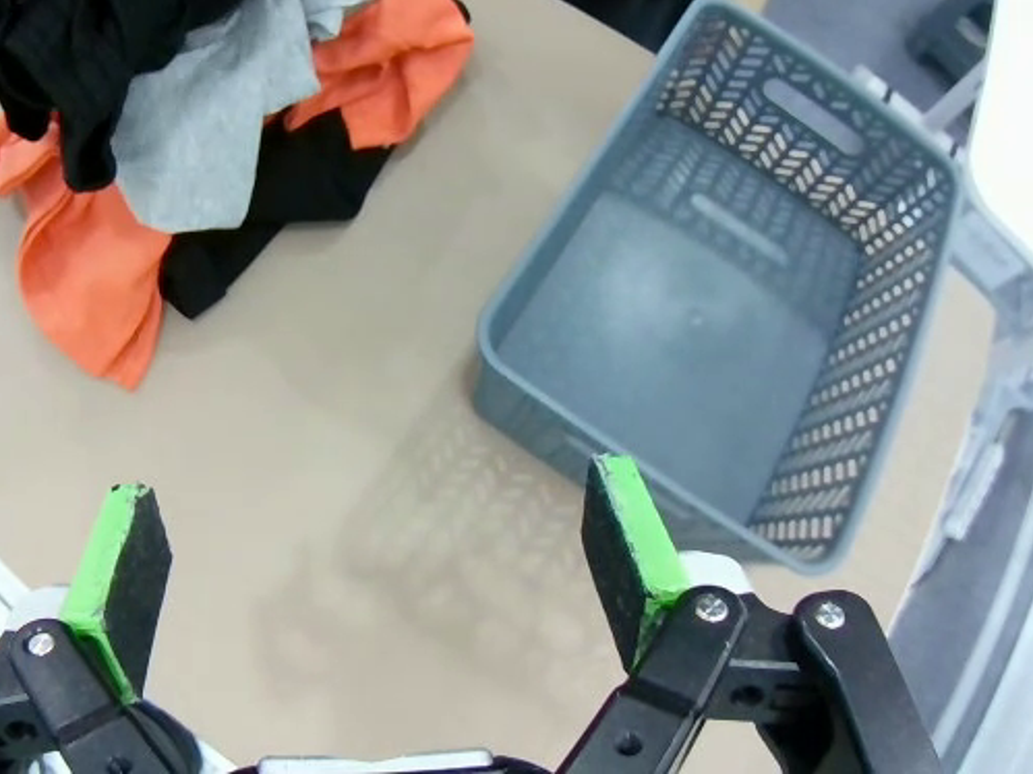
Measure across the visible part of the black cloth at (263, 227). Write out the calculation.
Physical size ≈ 15.9 cm
Endpoints: (189, 317), (344, 131)
Size in pixels = √((344 - 189)² + (317 - 131)²) = 242 px
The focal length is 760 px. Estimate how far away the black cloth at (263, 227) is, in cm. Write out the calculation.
Depth = focal length × physical size / size in pixels = 760 × 15.9 / 242 = 49.9 cm
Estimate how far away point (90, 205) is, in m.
0.462
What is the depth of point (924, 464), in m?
0.459
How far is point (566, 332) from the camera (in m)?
0.483
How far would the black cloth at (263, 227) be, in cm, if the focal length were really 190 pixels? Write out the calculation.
Depth = focal length × physical size / size in pixels = 190 × 15.9 / 242 = 12.5 cm
